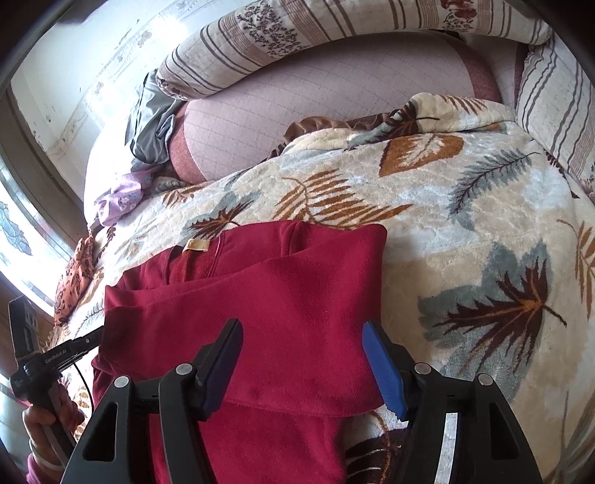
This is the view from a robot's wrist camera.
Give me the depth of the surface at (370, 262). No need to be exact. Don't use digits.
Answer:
one hundred seventy-four millimetres
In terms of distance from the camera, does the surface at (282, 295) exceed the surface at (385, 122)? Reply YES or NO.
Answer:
NO
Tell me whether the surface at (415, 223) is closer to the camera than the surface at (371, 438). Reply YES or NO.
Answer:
NO
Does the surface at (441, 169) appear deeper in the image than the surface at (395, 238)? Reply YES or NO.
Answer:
YES
